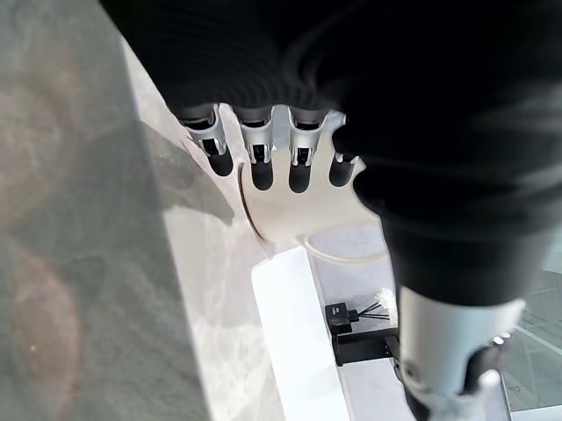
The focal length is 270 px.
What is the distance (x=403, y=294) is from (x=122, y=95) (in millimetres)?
137

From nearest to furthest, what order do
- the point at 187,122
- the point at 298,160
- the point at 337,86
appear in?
the point at 337,86 → the point at 187,122 → the point at 298,160

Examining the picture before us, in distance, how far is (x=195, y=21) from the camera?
6.1 cm

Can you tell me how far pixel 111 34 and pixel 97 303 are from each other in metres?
0.119

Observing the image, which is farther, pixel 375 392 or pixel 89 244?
pixel 375 392

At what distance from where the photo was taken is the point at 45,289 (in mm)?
121

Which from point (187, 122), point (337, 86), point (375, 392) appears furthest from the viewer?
point (375, 392)

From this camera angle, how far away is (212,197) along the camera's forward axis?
0.593ft

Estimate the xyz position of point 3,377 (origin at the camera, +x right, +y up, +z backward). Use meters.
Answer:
(-0.128, -0.068, -0.122)

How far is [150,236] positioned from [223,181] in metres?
0.100

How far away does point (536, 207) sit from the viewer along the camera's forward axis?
0.054 meters

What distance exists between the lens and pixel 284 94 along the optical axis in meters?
0.077

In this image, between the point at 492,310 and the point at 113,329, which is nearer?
the point at 492,310

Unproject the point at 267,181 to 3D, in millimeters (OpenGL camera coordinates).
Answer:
(-14, 30, -188)

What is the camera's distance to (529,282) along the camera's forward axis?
6.6 cm

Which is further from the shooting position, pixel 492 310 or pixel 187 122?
pixel 187 122

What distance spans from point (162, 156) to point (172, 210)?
0.026 metres

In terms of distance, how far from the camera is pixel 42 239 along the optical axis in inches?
4.82

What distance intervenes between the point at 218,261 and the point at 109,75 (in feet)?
0.338

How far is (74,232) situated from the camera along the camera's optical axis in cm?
12.1

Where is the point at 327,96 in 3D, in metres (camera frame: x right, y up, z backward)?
(0.010, 0.031, -0.067)

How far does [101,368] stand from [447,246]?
0.456ft

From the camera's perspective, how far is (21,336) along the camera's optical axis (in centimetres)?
12.2
